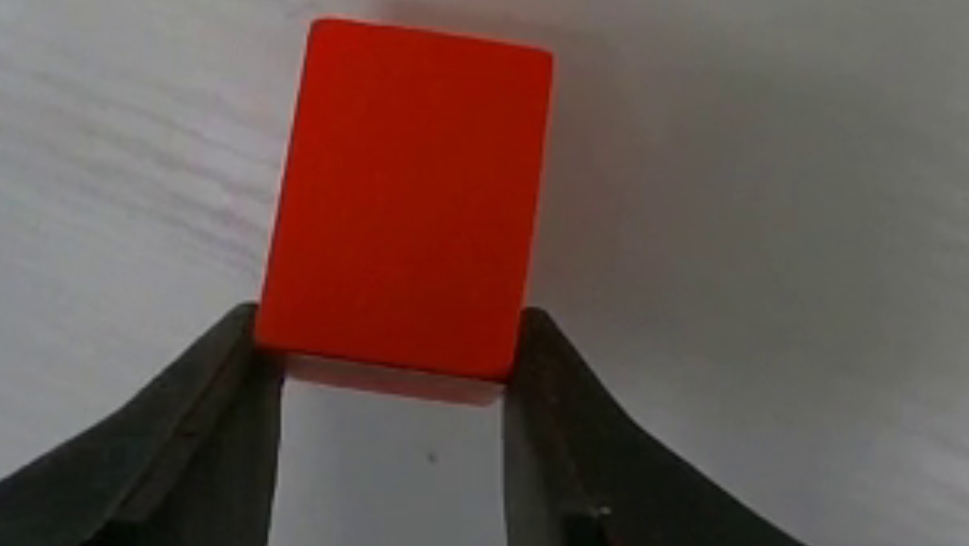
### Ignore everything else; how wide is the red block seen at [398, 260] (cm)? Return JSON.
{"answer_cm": 2.6}

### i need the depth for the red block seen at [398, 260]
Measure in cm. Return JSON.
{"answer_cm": 12.8}

